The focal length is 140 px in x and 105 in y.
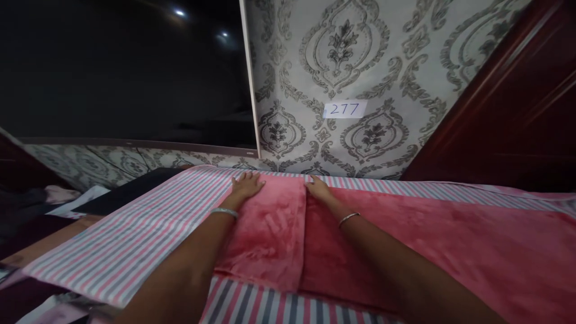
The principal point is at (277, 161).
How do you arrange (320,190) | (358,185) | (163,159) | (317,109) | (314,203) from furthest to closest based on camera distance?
(163,159) → (358,185) → (317,109) → (314,203) → (320,190)

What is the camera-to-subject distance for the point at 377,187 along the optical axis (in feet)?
1.82

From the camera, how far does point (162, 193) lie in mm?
549

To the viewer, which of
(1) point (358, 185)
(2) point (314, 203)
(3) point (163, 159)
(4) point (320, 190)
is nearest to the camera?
(4) point (320, 190)

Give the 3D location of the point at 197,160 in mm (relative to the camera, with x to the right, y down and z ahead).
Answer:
(-427, -9, 769)

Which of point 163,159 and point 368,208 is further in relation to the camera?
point 163,159

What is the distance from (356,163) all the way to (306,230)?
1.393ft

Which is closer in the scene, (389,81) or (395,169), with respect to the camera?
(389,81)

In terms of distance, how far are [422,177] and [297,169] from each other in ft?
1.63

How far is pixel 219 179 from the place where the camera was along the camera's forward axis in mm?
619

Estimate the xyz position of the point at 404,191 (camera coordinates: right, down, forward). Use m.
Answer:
(0.474, 0.141, 0.543)

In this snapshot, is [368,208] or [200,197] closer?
[368,208]

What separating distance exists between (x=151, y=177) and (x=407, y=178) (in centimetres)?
121.2

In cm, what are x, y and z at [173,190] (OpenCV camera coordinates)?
(-40.3, 14.5, 56.1)

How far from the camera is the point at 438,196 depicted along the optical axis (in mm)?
524

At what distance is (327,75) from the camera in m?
0.43

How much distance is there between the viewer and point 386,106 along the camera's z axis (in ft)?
1.51

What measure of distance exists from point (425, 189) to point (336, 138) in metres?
0.42

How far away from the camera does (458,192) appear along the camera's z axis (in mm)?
544

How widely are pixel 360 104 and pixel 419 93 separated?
15.4 cm

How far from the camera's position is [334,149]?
0.59m

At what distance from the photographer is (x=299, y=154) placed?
24.82 inches

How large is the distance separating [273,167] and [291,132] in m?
0.24
